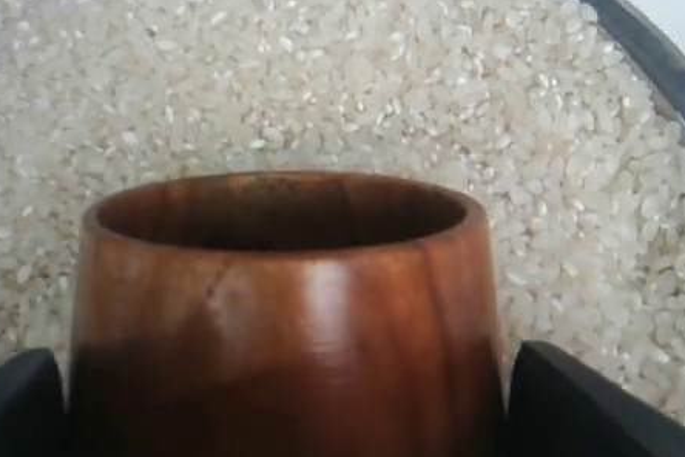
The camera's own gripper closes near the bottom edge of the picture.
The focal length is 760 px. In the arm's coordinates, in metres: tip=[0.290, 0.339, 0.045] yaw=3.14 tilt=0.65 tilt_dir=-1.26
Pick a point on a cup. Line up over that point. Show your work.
Cup: at (284, 360)
Going straight down, the gripper lands at: (285, 448)
Gap right in the picture ≈ 0.006 m
Gap up in the picture ≈ 0.010 m
Picture right, in the arm's axes = (cos(yaw), sin(yaw)) = (cos(3.14), sin(3.14)) = (-1.000, 0.002)
Picture up, in the arm's axes = (-sin(yaw), cos(yaw)) = (-0.002, -1.000)
Move = gap right × picture right + gap up × picture up = 0.006 × (-1.000, 0.002) + 0.010 × (-0.002, -1.000) = (-0.006, -0.010) m
New position = tip + move = (0.290, 0.339) + (-0.006, -0.010) = (0.284, 0.329) m
Distance to move = √((-0.006)² + (-0.010)²) = 0.012 m
Lined up before the move (within 0.02 m)? 0.012 < 0.02, so yes
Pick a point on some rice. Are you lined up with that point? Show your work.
Rice: at (292, 50)
Going straight down, the gripper lands at: (285, 448)
Gap right in the picture ≈ -0.005 m
Gap up in the picture ≈ 0.086 m
Picture right, in the arm's axes = (cos(yaw), sin(yaw)) = (cos(3.14), sin(3.14)) = (-1.000, 0.002)
Picture up, in the arm's axes = (-sin(yaw), cos(yaw)) = (-0.002, -1.000)
Move = gap right × picture right + gap up × picture up = -0.005 × (-1.000, 0.002) + 0.086 × (-0.002, -1.000) = (0.005, -0.086) m
New position = tip + move = (0.290, 0.339) + (0.005, -0.086) = (0.295, 0.253) m
Distance to move = √(0.005² + (-0.086)²) = 0.086 m
Lined up (within 0.02 m)? 0.086 ≥ 0.02, so no
